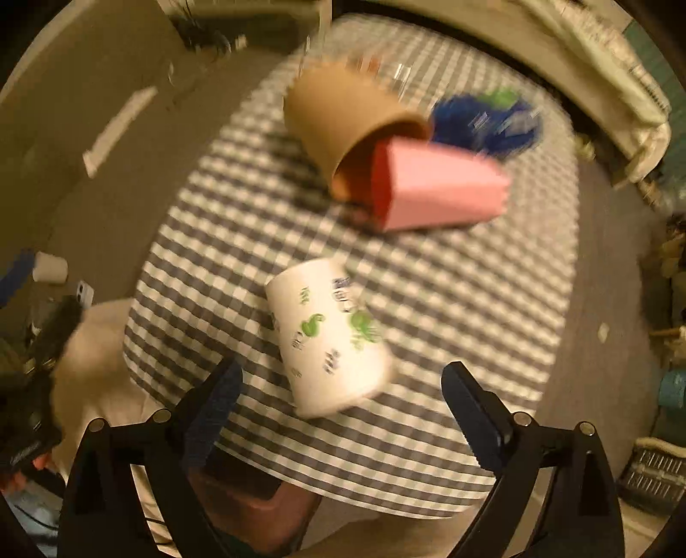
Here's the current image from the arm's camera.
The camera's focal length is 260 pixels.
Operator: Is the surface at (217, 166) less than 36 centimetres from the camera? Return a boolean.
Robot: True
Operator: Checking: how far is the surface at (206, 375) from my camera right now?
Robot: 19.5 centimetres.
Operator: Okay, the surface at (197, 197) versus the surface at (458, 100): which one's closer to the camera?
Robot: The surface at (458, 100).
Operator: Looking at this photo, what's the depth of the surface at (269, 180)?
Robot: 21.8 centimetres.
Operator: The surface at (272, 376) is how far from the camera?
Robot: 19.7 centimetres.
